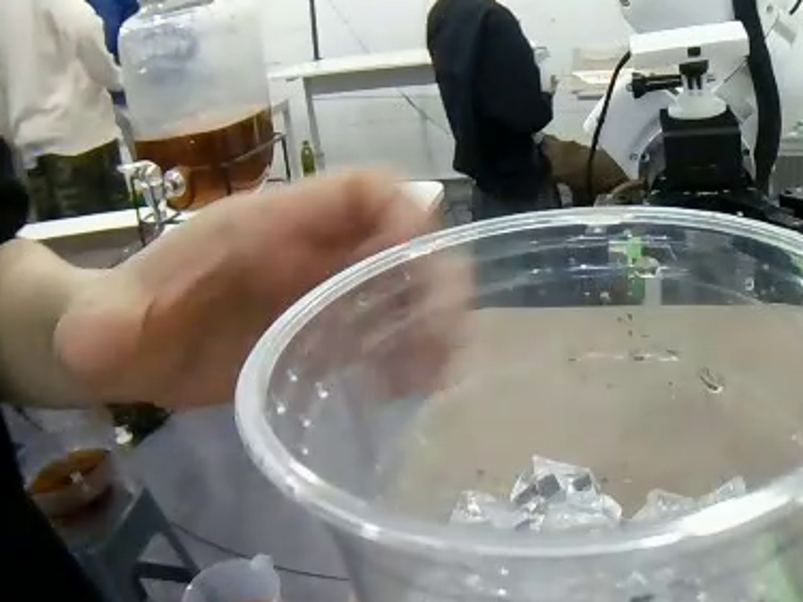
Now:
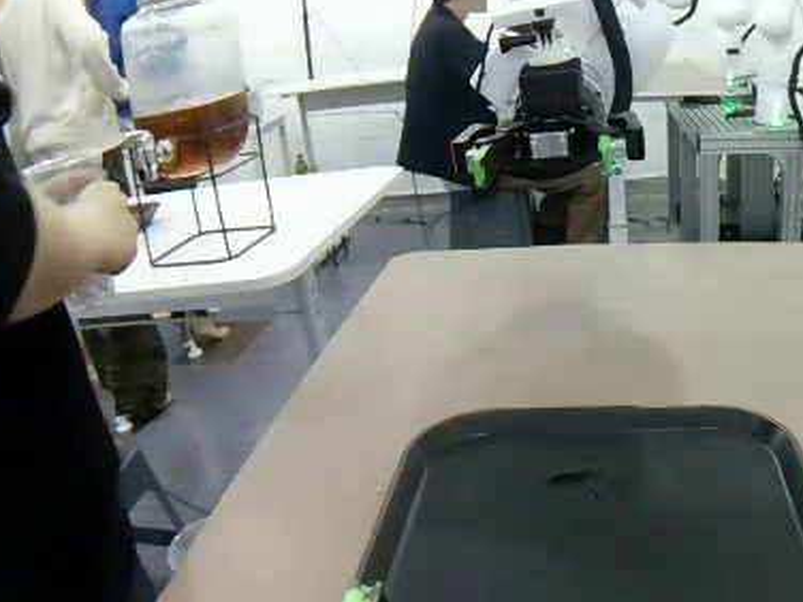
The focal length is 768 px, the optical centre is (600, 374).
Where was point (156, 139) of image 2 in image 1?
[164, 171]
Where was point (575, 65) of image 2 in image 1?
[730, 121]
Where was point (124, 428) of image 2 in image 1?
[124, 439]
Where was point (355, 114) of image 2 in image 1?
[363, 98]
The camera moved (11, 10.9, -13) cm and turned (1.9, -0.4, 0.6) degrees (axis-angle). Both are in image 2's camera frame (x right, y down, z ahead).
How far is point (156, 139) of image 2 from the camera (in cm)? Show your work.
In image 1: (164, 171)
Lens distortion: too large to triangulate
Depth: about 82.0 cm
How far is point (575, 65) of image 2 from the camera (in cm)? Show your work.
In image 1: (730, 121)
Lens distortion: too large to triangulate
Depth: about 61.9 cm
